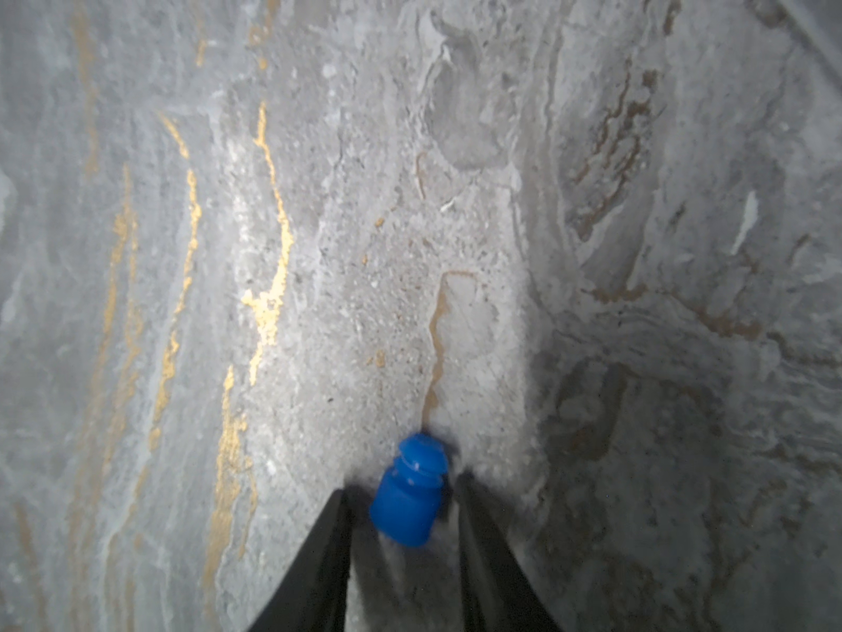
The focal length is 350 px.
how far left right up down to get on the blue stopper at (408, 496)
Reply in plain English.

The in-plane displacement between the gripper axis and the blue stopper at (408, 496) amounts to 0.1 cm left and 1.3 cm up.

